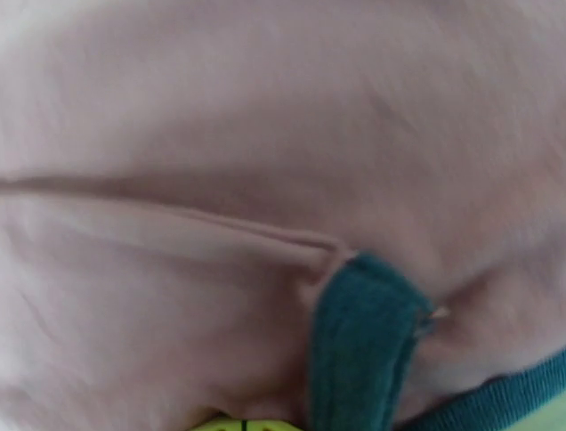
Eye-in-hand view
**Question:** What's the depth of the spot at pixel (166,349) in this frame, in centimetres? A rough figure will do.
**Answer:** 8

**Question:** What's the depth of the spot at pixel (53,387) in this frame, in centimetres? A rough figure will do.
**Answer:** 8

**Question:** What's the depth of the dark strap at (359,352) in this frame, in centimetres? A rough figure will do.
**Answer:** 8

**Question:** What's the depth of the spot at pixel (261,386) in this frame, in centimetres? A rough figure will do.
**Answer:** 8

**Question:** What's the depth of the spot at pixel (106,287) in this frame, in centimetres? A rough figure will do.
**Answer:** 8

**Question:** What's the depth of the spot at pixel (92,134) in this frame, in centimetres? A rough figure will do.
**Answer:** 8

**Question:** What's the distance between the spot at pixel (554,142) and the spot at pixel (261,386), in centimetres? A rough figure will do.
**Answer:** 10

